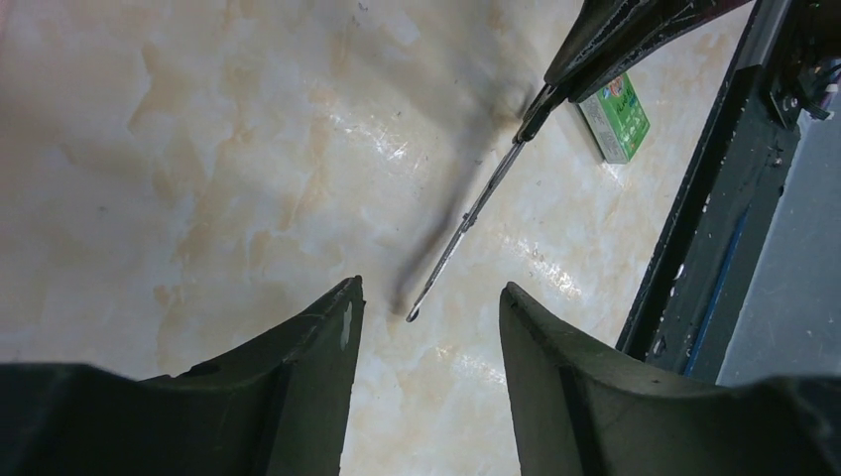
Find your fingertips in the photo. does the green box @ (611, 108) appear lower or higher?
higher
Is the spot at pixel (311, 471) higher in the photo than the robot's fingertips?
no
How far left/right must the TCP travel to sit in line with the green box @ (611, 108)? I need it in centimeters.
10.6 centimeters right
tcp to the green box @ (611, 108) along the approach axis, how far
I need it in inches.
5.3 inches
